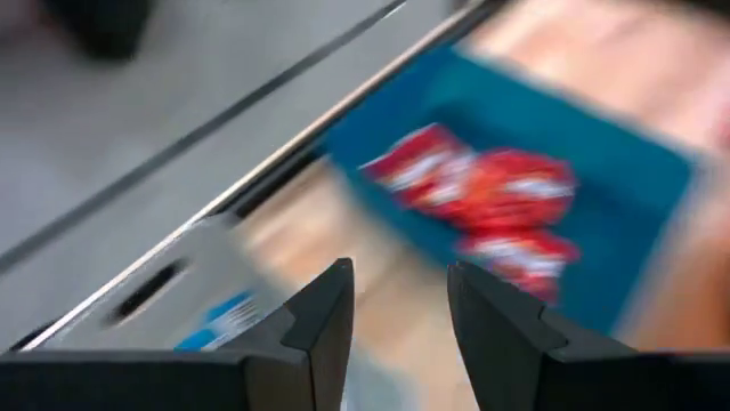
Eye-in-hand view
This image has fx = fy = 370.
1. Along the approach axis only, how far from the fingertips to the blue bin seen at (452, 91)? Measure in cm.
Approx. 32.7 centimetres.
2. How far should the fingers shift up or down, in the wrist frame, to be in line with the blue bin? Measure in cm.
3.8 centimetres up.
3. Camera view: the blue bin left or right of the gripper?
Right.
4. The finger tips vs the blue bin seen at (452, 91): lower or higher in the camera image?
Lower.
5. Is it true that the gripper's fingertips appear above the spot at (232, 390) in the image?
Yes.
